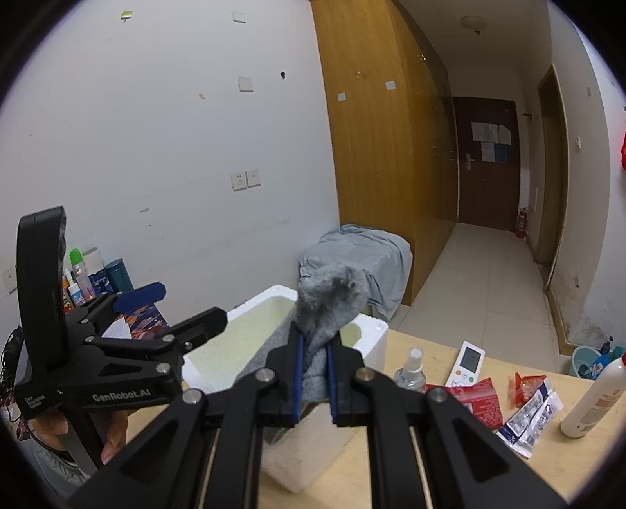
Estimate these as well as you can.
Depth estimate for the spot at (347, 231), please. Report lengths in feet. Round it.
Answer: About 5 ft
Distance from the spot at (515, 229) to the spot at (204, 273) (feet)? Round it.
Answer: About 13 ft
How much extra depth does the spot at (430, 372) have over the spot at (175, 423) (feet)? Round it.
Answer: About 1 ft
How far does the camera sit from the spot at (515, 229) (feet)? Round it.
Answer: About 9 ft
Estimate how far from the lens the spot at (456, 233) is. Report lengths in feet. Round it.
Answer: About 10 ft
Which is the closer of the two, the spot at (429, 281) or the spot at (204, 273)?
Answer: The spot at (204, 273)
